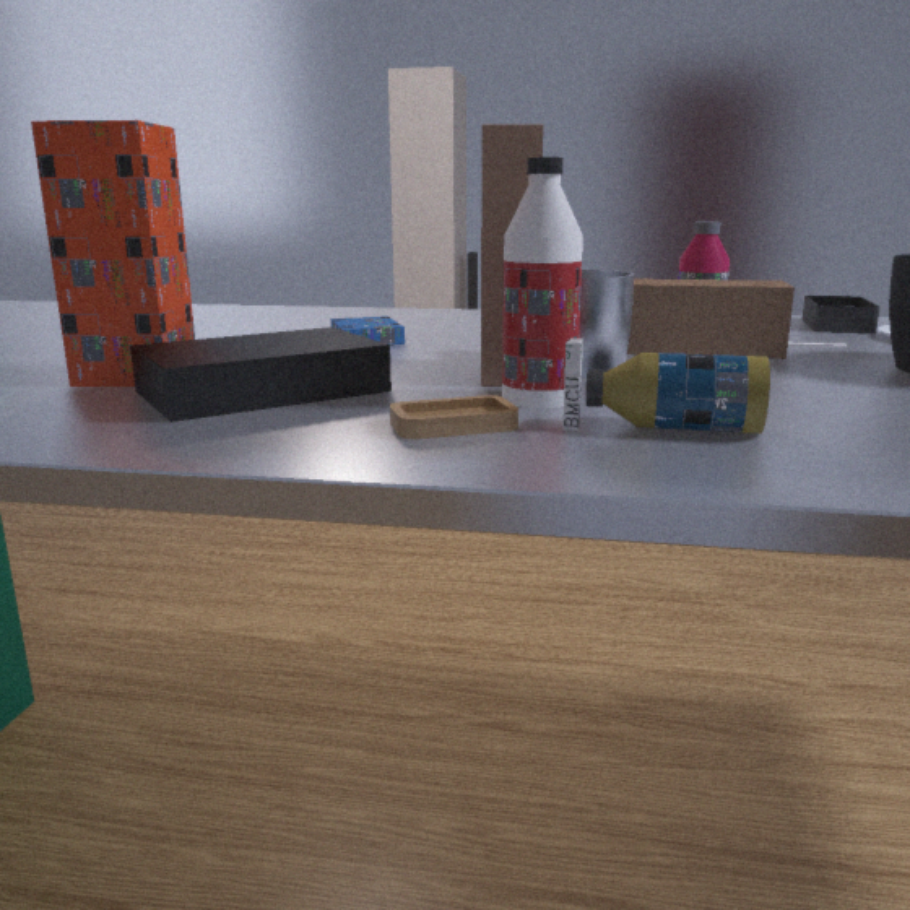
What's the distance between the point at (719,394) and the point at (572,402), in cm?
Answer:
10.8 centimeters.
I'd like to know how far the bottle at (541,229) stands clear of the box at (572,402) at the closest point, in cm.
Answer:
5.5 centimeters.
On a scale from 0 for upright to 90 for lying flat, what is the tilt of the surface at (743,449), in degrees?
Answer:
90°.
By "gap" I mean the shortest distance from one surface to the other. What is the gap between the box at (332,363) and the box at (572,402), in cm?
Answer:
19.1 centimeters.
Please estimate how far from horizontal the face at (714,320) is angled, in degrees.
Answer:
90°.
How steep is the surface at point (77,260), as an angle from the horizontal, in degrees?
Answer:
90°.
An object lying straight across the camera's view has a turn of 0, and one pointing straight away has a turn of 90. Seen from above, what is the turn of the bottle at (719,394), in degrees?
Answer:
12°.
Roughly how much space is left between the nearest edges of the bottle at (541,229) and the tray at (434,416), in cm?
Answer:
3.3 centimeters.
